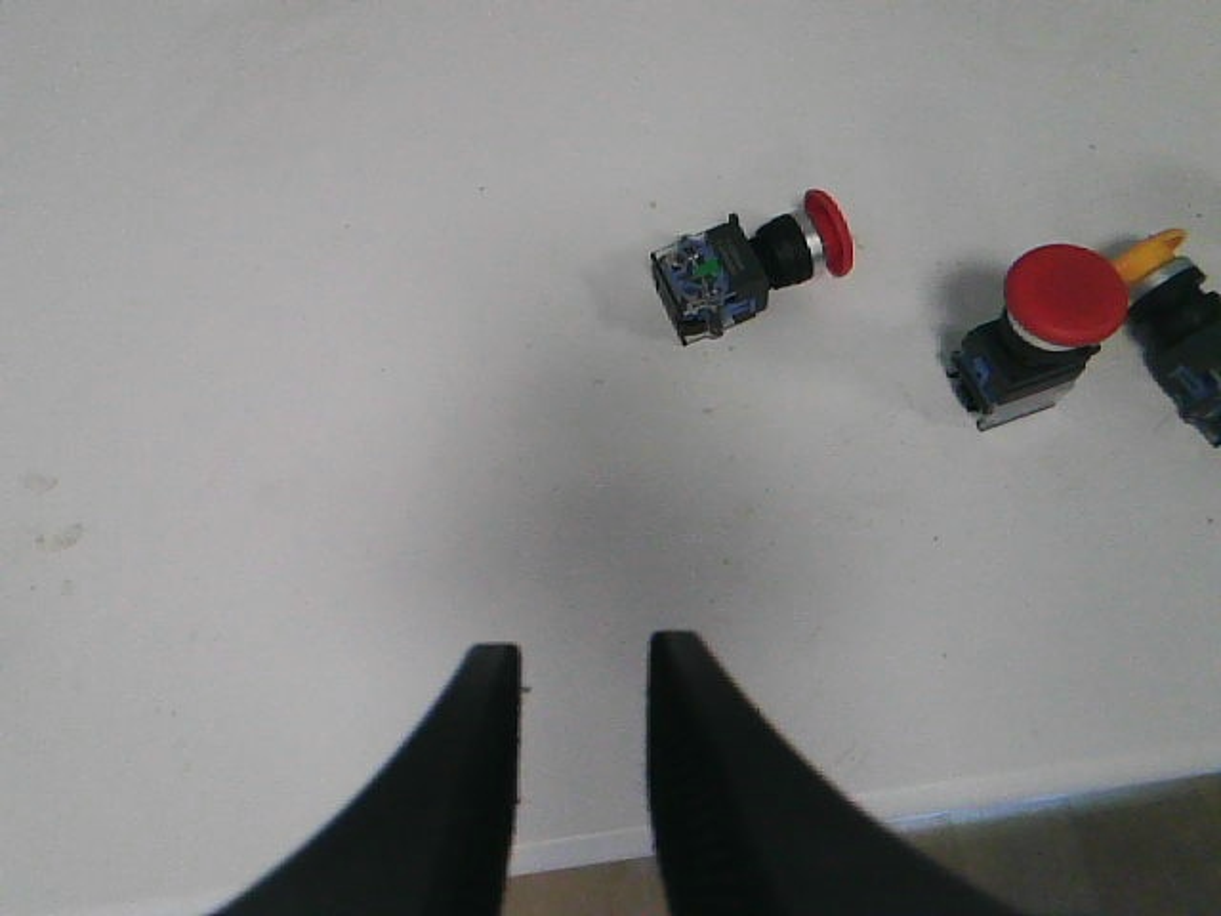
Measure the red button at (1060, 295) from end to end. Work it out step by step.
Real span ≈ 3.6 cm
Opposite edges: (1006, 295), (1126, 295)
Apparent span = 1126 - 1006 = 120 px
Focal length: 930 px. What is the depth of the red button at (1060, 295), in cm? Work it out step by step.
Depth = focal length × real span / apparent span = 930 × 3.6 / 120 = 27.9 cm
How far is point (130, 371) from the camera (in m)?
0.392
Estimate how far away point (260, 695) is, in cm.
33.8
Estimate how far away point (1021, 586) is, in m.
0.337
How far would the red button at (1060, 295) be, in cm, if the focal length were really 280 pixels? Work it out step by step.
Depth = focal length × real span / apparent span = 280 × 3.6 / 120 = 8.4 cm
